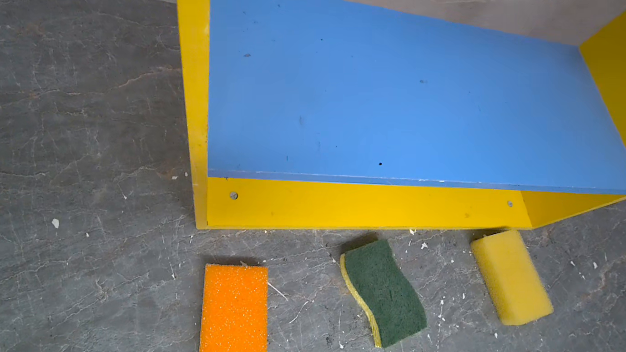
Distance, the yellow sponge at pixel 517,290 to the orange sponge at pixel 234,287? My estimate is 0.371 m.
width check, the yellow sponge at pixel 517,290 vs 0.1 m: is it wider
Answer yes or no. no
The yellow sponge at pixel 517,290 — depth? Close to 0.406 m.
